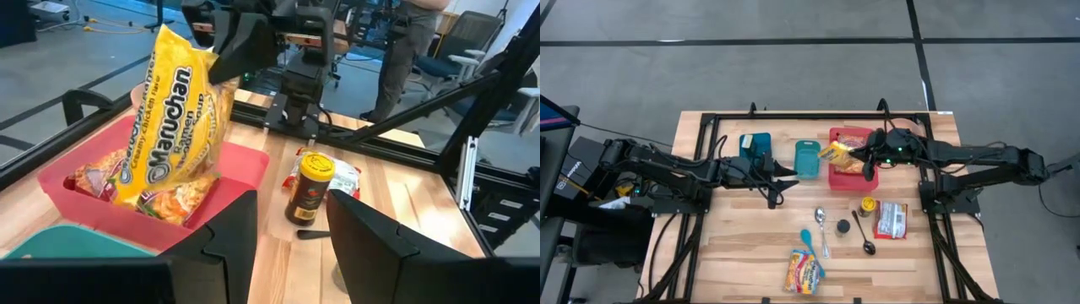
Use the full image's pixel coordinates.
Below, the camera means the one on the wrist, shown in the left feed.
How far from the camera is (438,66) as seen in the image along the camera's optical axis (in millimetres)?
2862

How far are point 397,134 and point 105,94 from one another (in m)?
2.371

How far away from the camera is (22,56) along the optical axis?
2563 millimetres

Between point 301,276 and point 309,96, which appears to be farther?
point 309,96

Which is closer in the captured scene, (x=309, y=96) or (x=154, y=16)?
(x=309, y=96)

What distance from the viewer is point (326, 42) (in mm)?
258

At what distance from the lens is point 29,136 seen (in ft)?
5.569

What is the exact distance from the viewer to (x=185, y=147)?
239mm

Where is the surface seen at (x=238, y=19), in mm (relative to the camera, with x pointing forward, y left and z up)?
(289, 35, 143)

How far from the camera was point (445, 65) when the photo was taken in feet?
9.492

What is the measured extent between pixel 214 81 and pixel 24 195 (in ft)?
1.088

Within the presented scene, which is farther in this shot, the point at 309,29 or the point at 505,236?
the point at 505,236

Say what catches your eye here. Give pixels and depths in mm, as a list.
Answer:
- red bin [59,181]: 348 mm
- dark seasoning jar [307,188]: 376 mm

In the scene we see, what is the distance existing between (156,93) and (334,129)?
522 mm

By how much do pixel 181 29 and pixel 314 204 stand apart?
4.190 m

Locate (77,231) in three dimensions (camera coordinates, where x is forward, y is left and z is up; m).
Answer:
(0.283, 0.202, -0.079)

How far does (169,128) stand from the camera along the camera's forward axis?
0.723 ft

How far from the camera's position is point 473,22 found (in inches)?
117.02
